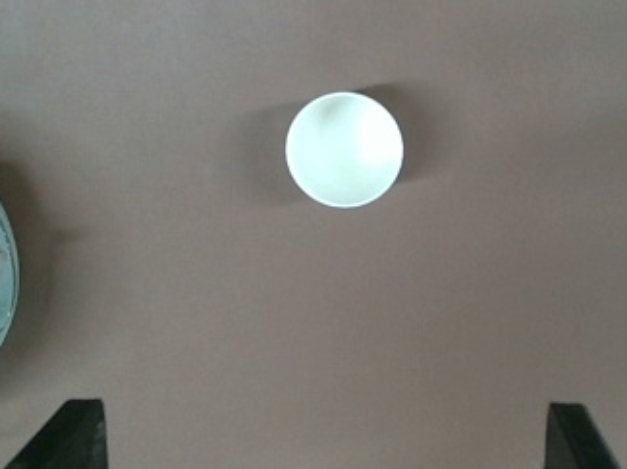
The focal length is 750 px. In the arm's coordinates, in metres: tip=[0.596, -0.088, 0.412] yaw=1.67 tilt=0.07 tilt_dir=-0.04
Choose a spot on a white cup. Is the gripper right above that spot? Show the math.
White cup: at (342, 143)
Spot straight below the gripper: (362, 174)
Error right in the image: about -0.013 m
Error up in the image: about 0.020 m
Image right, in the arm's axes = (cos(yaw), sin(yaw)) = (cos(1.67), sin(1.67)) = (-0.099, 0.995)
Image up, in the arm's axes = (-sin(yaw), cos(yaw)) = (-0.995, -0.099)
Move = error right * image right + error up * image up = -0.013 * (-0.099, 0.995) + 0.020 * (-0.995, -0.099) = (-0.019, -0.015) m
Target = tip + move = (0.596, -0.088) + (-0.019, -0.015) = (0.577, -0.103) m
Length of the move = sqrt((-0.019)^2 + (-0.015)^2) = 0.024 m
Lined up (within 0.02 m)? 0.024 >= 0.02, so no
